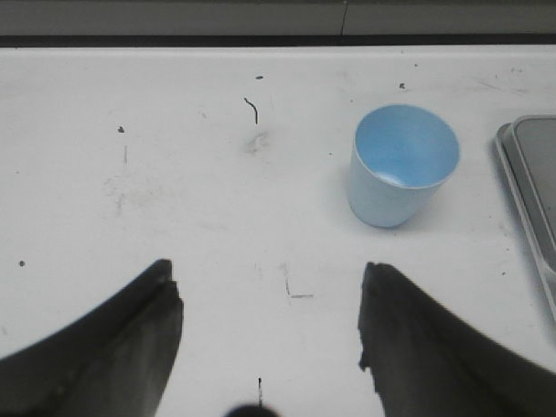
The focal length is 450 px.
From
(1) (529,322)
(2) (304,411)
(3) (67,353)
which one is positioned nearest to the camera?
(3) (67,353)

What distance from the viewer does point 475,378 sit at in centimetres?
7.0

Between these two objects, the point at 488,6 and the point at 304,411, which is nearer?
the point at 304,411

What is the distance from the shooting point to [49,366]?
0.070 meters

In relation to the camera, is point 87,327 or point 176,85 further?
point 176,85

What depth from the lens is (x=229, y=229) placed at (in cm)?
37.0

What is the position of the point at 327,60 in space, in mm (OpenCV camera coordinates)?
(53, -157, 471)

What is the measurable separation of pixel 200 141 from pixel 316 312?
0.614ft

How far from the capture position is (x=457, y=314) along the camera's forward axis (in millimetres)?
344

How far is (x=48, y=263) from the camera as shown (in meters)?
0.351

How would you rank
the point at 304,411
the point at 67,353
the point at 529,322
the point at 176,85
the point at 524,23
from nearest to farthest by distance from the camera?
the point at 67,353 → the point at 304,411 → the point at 529,322 → the point at 176,85 → the point at 524,23

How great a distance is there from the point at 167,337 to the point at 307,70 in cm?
40.2

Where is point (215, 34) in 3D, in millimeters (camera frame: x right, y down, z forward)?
(-67, -186, 473)

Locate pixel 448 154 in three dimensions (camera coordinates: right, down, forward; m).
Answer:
(0.125, -0.040, 0.329)

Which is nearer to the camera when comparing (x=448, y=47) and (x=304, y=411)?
(x=304, y=411)

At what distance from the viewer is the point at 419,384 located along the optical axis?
8.5 cm

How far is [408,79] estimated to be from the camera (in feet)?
1.514

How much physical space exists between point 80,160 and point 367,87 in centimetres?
28.3

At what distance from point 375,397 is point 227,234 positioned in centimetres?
16.1

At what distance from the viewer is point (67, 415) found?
6.5cm

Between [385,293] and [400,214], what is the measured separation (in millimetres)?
256

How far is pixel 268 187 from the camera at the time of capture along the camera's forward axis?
15.41 inches

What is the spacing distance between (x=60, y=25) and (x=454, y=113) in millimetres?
407
